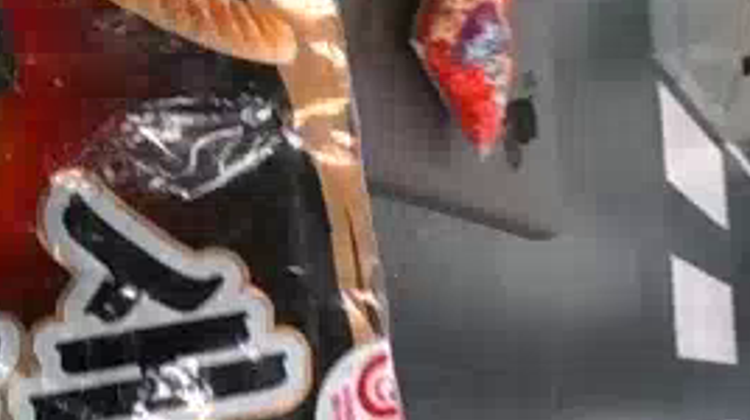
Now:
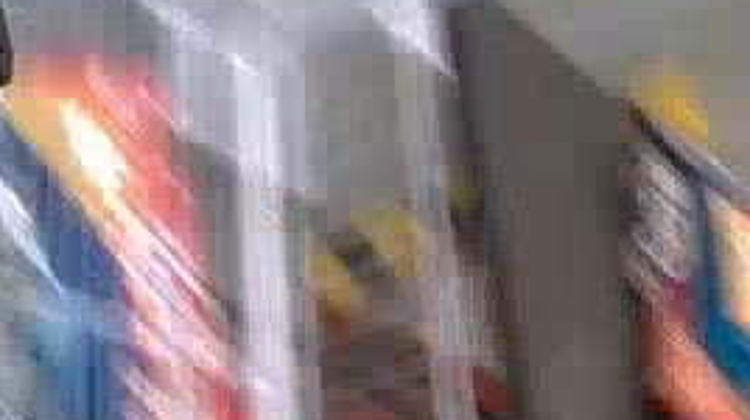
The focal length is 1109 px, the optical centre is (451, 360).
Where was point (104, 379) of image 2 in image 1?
out of view
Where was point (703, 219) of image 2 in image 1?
out of view
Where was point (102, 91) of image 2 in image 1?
out of view
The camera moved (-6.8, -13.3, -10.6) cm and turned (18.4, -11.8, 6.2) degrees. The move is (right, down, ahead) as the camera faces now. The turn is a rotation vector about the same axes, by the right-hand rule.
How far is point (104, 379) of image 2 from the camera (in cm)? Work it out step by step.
In image 1: out of view, so can't triangulate
Estimated depth: about 44.2 cm
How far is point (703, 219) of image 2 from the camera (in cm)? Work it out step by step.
In image 1: out of view, so can't triangulate
Estimated depth: about 143.3 cm
